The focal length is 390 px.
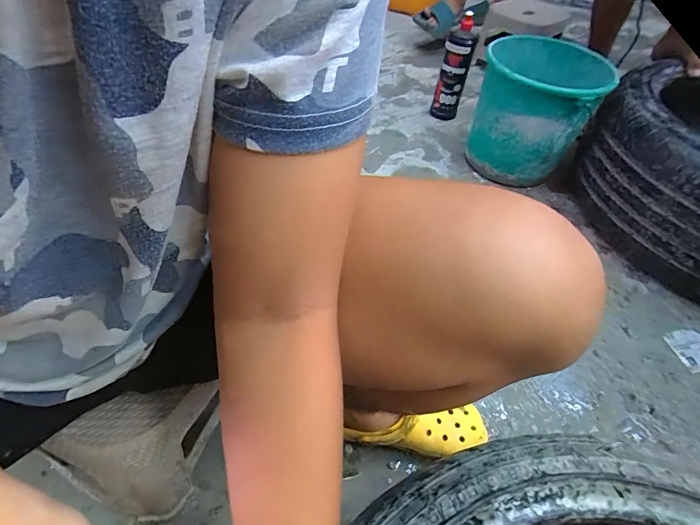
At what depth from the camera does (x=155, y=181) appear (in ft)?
0.558

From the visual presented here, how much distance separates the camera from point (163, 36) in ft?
0.450

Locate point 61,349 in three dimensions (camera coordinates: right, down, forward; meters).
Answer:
(-0.195, 0.059, 0.263)

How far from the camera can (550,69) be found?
877mm

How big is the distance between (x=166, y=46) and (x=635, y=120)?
33.29 inches

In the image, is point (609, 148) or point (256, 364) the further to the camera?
point (609, 148)

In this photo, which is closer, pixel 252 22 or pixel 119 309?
pixel 252 22

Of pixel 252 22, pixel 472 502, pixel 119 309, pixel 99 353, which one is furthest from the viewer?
pixel 472 502

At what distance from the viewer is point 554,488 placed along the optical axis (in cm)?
33.2

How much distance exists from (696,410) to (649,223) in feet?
1.100

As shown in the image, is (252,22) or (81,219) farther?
(81,219)

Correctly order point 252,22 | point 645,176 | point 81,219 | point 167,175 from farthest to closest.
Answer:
point 645,176 → point 81,219 → point 167,175 → point 252,22

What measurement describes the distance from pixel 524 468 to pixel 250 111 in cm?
35.8

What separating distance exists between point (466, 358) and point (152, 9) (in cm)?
20.5

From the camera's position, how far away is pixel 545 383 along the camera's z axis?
2.088 feet

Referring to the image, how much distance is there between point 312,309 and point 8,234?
0.136 metres

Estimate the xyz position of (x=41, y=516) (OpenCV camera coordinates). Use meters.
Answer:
(-0.175, 0.143, 0.220)

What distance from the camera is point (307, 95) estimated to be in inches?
6.35

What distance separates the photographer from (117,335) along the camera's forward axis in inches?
9.54

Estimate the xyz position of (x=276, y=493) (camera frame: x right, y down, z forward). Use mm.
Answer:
(-37, 116, 195)

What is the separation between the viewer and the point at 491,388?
0.235 meters

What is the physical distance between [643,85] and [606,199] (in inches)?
8.74

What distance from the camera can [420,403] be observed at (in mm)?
274
